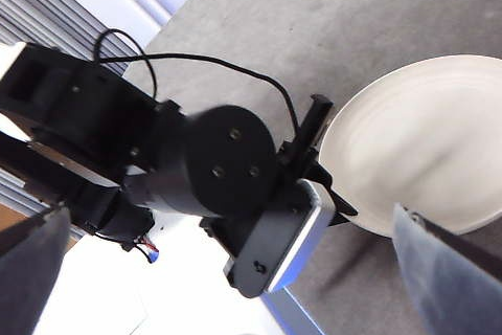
From the tips of the fingers, how far forward along the approach axis is the plate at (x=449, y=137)? In cm, please. Leave out the unit.
Answer: 29.4
The plate, left or right of the fingertips, and how much? In cm, please. Leave out the unit. Count right as positive.
Answer: +19.5
